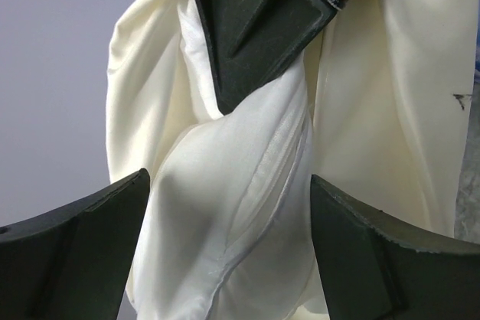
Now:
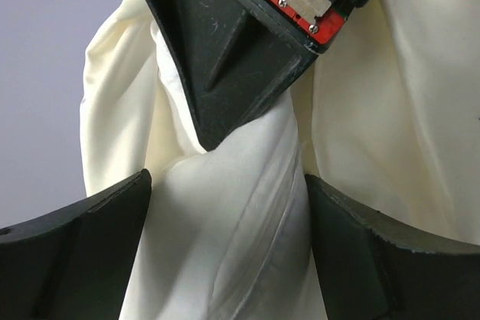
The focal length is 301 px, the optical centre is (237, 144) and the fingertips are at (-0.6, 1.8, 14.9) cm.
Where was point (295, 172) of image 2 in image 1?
[302, 135]
